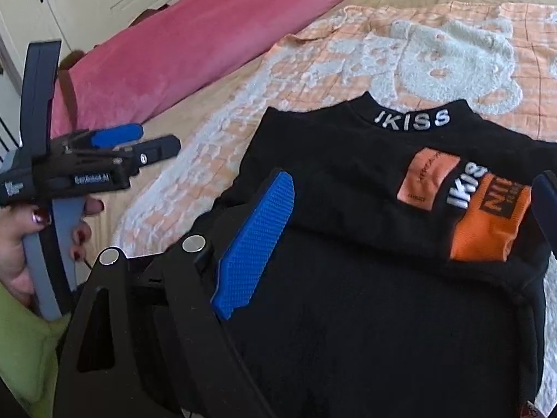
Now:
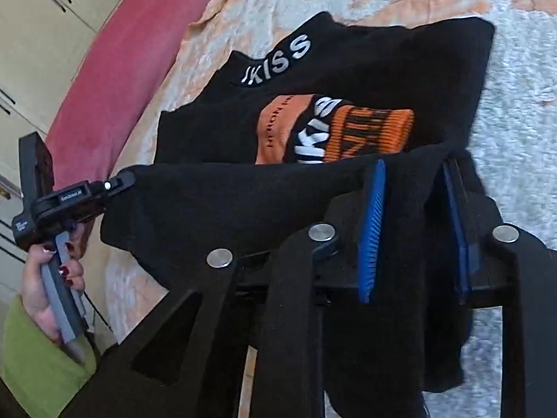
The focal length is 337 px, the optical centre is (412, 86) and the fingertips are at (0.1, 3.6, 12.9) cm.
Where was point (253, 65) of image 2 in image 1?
[389, 113]
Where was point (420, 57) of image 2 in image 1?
[545, 161]
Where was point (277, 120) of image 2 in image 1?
[432, 166]
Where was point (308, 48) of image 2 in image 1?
[447, 121]
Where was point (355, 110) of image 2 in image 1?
[498, 178]
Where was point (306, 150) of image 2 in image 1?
[458, 193]
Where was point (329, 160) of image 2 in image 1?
[473, 204]
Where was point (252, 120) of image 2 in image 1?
[402, 157]
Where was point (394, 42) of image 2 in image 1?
[522, 145]
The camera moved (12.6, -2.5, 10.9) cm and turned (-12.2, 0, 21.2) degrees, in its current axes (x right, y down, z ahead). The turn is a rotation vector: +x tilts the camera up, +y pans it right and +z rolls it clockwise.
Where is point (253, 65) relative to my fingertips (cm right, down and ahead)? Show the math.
Match in image 1: (389, 113)
Lens distortion: too large to triangulate
Estimated depth ≈ 30.6 cm
Right of the camera ≈ -15.7 cm
Down from the camera ≈ -2.0 cm
From the fingertips = (right, down, depth) - fingertips = (-15.7, -2.0, 30.6) - (0.1, 3.6, 12.9) = (-15.8, -5.6, 17.7) cm
Between the fingers? no
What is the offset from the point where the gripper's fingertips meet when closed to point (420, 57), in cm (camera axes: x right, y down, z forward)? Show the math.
Match in image 1: (545, 161)
Lens distortion: too large to triangulate
Estimated depth ≈ 18.7 cm
Right of the camera = (x - centre x) * depth / focal length = (420 - 412) * 18.7 / 337 = 0.4 cm
Down from the camera = (y - centre y) * depth / focal length = (57 - 86) * 18.7 / 337 = -1.6 cm
From the fingertips = (right, down, depth) - fingertips = (0.4, -1.6, 18.7) - (0.1, 3.6, 12.9) = (0.3, -5.2, 5.8) cm
Between the fingers? no
